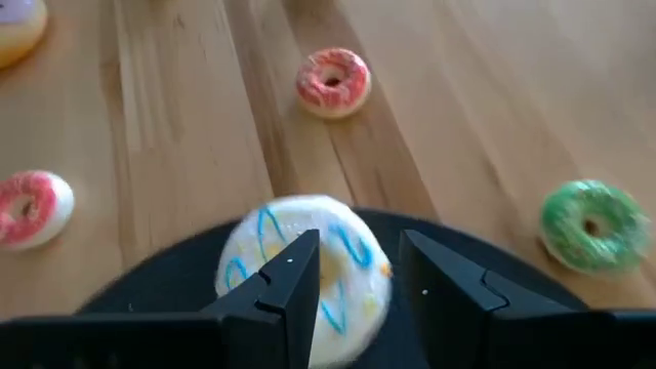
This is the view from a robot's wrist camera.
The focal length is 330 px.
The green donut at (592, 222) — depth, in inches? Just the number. 6
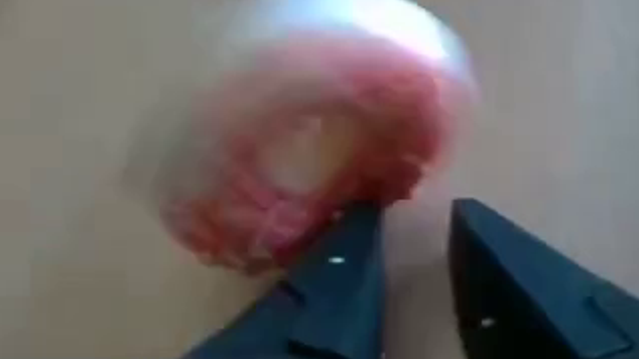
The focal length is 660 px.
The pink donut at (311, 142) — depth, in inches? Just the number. 4
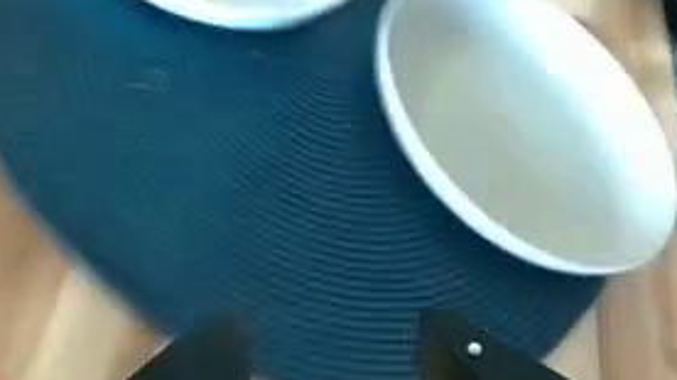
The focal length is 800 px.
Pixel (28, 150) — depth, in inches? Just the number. 12
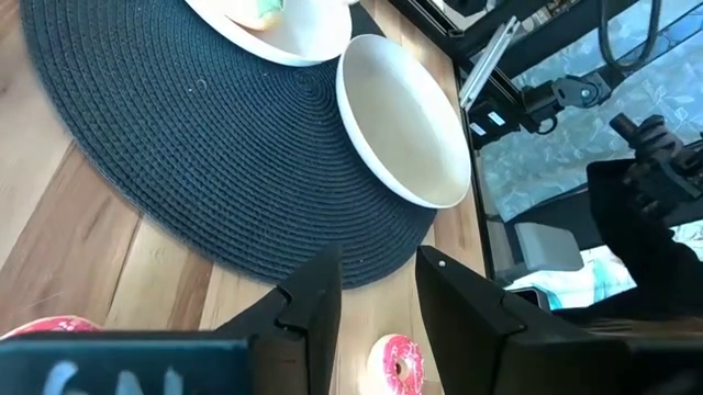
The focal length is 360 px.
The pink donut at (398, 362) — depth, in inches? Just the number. 10
